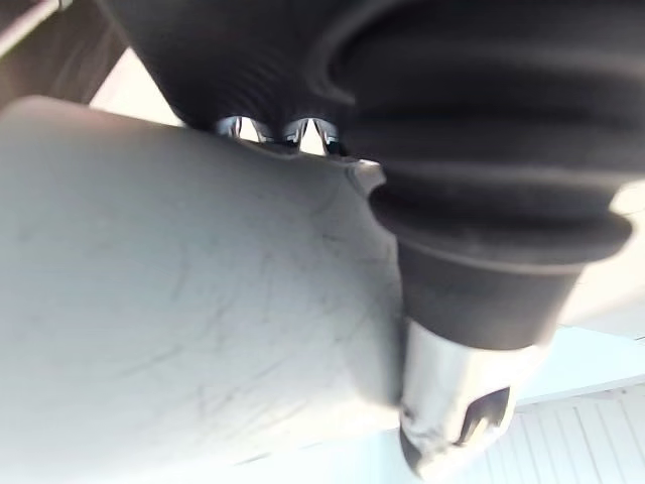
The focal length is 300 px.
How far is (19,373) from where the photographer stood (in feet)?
0.181

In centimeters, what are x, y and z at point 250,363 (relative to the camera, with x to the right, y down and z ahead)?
(-1.8, 2.6, 6.8)

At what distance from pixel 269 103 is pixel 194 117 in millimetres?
24

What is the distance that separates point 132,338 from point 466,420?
0.078 m

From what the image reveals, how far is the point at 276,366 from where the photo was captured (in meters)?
0.070

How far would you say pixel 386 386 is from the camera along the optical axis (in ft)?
0.270

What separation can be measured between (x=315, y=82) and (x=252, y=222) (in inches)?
1.34

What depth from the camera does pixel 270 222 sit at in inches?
2.98

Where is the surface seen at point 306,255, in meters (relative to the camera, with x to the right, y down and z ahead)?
(-0.006, 0.001, 0.077)

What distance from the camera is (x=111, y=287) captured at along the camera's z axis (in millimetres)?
61

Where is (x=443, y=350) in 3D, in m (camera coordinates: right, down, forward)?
(0.025, 0.023, 0.068)

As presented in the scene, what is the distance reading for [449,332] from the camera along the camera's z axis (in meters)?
0.067

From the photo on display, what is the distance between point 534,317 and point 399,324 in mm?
32

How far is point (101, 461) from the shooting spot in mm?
61

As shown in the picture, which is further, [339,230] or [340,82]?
[339,230]

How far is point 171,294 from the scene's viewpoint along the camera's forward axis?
0.064 meters

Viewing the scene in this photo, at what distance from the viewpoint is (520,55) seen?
43 millimetres

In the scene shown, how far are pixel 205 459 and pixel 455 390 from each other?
0.195 feet

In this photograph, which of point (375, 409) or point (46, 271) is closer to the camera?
point (46, 271)
